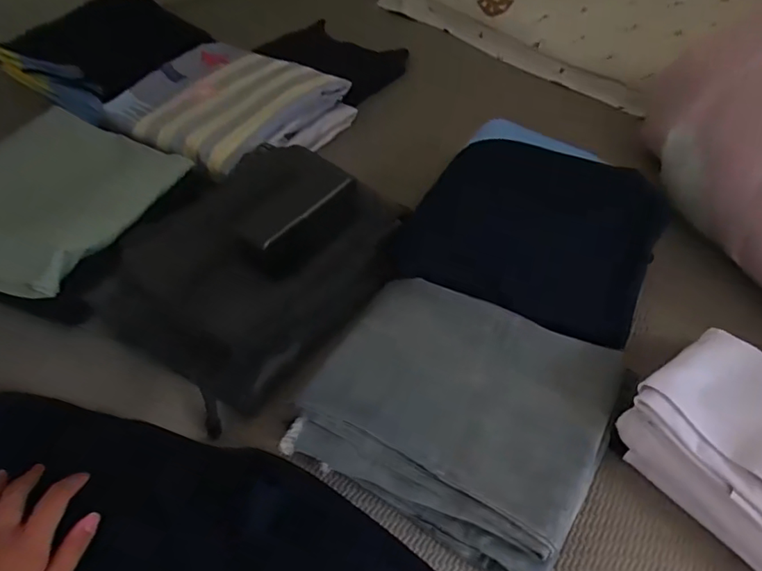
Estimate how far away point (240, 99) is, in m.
0.768
